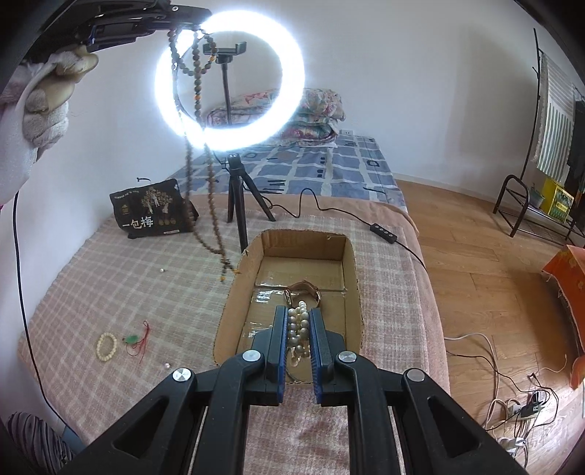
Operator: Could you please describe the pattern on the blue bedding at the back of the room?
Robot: It has a patchwork-like pattern of blue and pale rectangles.
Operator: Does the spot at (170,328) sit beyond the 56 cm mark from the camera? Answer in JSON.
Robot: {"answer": false}
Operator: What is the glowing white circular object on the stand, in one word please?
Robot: Light
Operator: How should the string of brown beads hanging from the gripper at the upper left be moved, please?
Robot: Slowly, without snagging or tugging it.
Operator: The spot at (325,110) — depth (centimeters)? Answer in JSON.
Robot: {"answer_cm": 92}
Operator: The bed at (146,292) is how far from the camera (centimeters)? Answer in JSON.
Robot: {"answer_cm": 38}
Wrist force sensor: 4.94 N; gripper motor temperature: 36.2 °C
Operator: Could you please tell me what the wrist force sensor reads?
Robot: 4.94 N
